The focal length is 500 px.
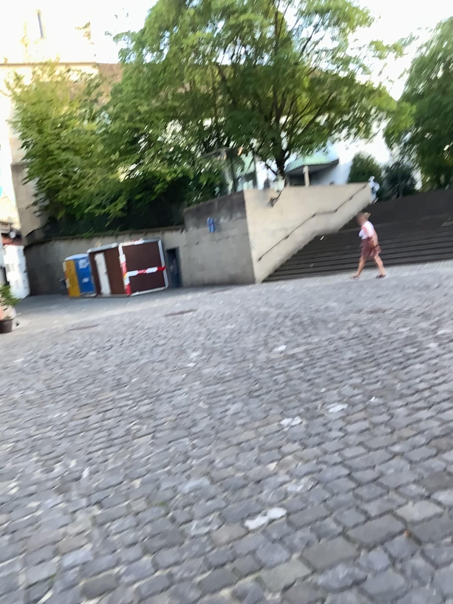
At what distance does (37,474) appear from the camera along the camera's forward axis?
10.5 feet

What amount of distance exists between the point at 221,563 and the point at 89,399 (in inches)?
121

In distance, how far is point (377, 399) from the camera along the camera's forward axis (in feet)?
11.6

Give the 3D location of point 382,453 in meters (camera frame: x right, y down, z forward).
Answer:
(0.85, 0.85, 2.72)

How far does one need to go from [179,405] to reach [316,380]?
117cm

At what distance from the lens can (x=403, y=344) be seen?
4910 millimetres

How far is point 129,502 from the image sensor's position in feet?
8.68

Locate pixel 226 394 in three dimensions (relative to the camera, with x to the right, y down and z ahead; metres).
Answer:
(0.01, 0.84, 4.27)

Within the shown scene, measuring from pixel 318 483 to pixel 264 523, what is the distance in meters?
0.40

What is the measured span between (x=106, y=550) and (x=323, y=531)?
97 cm

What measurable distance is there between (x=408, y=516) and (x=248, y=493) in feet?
2.58

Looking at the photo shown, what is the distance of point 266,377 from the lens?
4.57m

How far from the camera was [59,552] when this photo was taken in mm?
2299

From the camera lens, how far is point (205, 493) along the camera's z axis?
2617 millimetres

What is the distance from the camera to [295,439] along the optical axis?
10.2ft

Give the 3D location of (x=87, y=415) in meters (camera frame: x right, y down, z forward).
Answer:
(-1.18, 1.02, 4.29)

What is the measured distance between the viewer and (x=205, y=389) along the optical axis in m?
4.52
